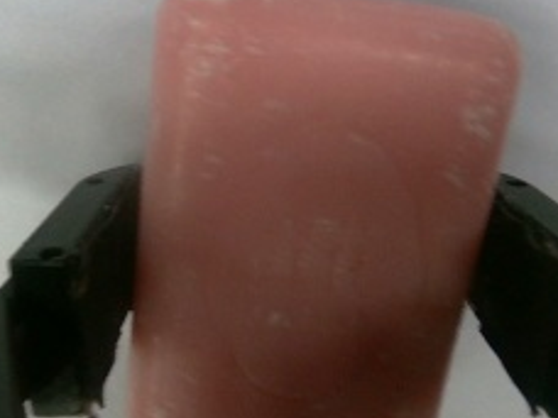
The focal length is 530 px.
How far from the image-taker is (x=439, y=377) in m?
0.079

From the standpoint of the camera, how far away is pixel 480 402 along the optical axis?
12.9 cm

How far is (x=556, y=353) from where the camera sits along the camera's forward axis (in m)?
0.069

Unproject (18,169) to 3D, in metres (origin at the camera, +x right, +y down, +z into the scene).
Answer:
(-0.050, -0.007, 0.098)

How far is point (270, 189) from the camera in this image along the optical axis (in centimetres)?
6.5

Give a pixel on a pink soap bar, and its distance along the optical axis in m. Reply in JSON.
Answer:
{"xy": [326, 228], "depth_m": 0.068}

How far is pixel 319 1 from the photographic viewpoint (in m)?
0.063

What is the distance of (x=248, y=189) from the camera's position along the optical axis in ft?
0.214

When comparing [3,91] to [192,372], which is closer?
[192,372]

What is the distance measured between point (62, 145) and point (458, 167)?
2.76 inches

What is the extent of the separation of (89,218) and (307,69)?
0.034 m

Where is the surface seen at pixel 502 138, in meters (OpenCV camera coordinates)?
(0.028, -0.009, 0.068)

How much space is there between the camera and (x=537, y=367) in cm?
7.2

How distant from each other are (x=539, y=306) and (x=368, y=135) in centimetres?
3.2

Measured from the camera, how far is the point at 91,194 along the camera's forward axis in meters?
0.077

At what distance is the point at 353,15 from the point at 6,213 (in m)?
0.076

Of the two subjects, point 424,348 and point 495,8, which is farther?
point 495,8
